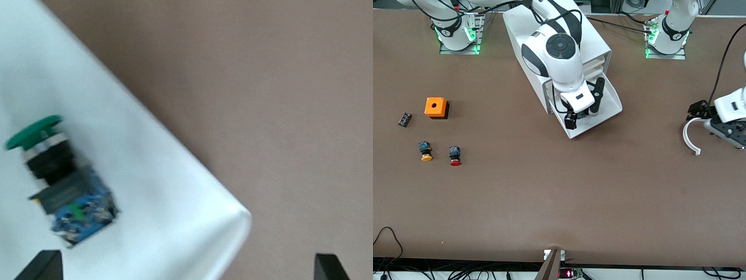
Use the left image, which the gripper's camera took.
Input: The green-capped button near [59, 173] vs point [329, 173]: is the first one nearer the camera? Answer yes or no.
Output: Yes
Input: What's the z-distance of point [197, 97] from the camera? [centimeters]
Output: 36.6 centimeters
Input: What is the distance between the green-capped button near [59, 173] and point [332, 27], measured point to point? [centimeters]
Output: 25.3 centimeters
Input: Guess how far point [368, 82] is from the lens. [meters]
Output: 0.361 meters
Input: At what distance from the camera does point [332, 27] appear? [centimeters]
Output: 36.0 centimeters
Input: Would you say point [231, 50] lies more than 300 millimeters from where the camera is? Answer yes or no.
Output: Yes
